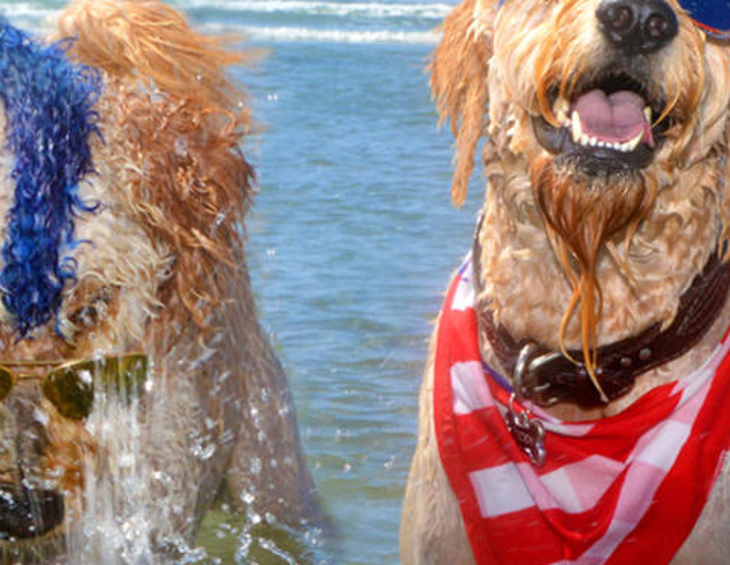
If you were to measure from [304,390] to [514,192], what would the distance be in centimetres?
413

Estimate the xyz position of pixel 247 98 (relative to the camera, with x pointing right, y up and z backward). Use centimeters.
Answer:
(-35, 55, -508)

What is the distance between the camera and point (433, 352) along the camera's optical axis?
412cm

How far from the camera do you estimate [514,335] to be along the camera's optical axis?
3.84 m

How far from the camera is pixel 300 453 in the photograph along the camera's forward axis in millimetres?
5335

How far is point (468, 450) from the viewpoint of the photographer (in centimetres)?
391

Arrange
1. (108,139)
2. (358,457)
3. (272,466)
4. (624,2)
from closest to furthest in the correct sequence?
(624,2), (108,139), (272,466), (358,457)

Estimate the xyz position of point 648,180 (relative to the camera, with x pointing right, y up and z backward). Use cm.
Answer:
(59, 21, -355)

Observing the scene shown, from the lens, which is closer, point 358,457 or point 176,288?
point 176,288

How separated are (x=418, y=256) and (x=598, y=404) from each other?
708 cm

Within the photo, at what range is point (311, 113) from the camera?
20381 mm

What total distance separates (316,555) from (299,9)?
1765 inches

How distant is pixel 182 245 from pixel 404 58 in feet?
95.5

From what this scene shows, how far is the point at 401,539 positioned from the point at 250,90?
169 centimetres

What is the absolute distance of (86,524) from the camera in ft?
14.2

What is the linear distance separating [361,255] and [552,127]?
23.7 ft

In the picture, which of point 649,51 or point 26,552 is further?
point 26,552

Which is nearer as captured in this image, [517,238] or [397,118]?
[517,238]

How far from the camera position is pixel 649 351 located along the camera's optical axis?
3.77 metres

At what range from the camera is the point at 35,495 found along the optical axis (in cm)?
420

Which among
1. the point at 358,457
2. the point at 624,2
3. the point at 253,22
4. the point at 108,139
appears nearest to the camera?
the point at 624,2

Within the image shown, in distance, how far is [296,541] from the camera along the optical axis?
17.5 feet

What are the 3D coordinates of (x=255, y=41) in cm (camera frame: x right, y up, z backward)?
(-37, 80, -568)
